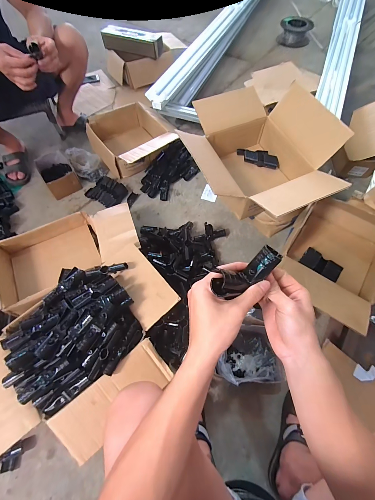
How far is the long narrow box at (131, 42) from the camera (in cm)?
145.1
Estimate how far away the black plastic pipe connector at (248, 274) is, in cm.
32.1
